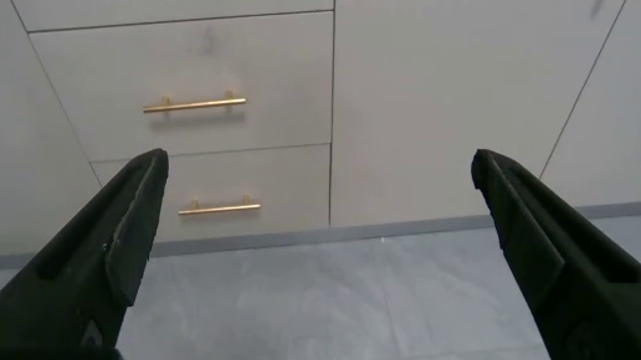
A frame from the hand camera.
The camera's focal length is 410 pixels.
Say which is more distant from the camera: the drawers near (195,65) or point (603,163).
Point (603,163) lies farther out.
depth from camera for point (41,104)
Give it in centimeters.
Somewhere near 59.2 centimeters.
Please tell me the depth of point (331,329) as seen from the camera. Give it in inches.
Estimated at 32.4 inches.
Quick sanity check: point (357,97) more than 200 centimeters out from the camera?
nope
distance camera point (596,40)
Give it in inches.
I'd say 26.6 inches.
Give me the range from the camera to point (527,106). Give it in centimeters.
75.5 centimeters or so.
